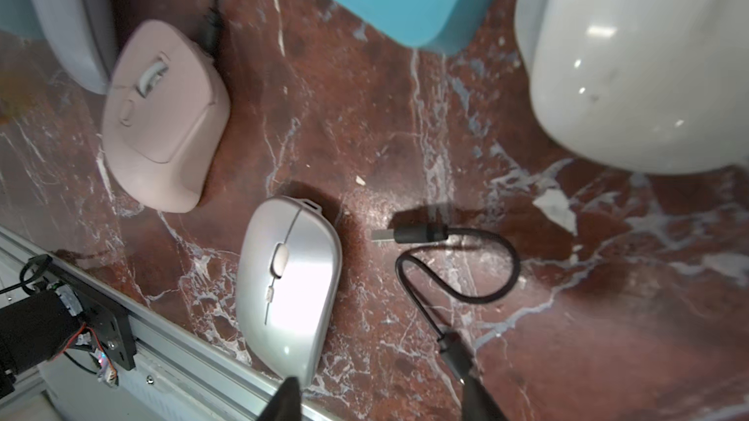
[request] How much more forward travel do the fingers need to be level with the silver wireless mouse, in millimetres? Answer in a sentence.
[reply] Depth-wise, along the approach, the silver wireless mouse lies in front of the fingers by 62 mm.
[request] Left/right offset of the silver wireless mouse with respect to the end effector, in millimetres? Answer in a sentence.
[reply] The left/right gap between the gripper fingers and the silver wireless mouse measures 43 mm left.
